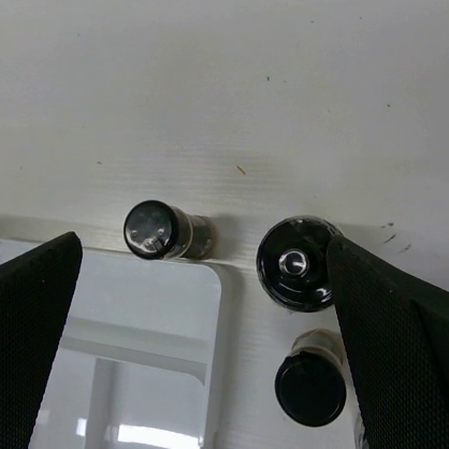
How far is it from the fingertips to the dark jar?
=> 141 mm.
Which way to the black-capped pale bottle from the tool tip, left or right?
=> Right.
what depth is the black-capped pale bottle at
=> 245 mm.
